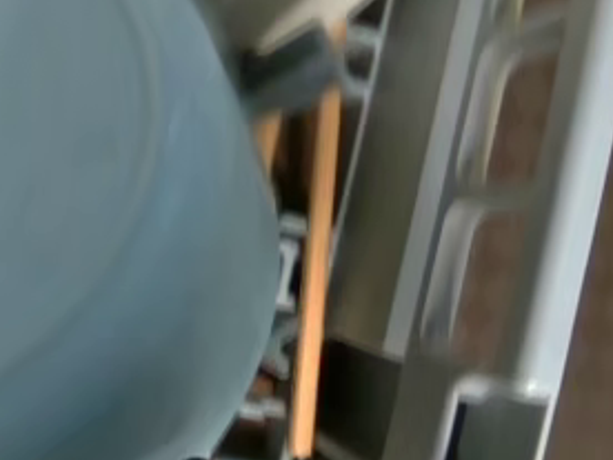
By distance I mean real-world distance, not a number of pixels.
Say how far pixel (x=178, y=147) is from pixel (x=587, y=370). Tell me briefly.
About 0.219 meters, straight-line.
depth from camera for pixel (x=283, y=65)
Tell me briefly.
That's 0.142 meters.
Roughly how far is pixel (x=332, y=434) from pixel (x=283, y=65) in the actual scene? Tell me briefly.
About 0.111 meters.
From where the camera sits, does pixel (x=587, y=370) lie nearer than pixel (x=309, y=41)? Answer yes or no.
No
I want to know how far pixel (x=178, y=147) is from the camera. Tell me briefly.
The camera is 0.099 meters from pixel (x=178, y=147).
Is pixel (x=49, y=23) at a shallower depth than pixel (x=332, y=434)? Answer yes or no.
Yes
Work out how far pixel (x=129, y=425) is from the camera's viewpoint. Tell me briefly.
Depth: 0.099 meters.
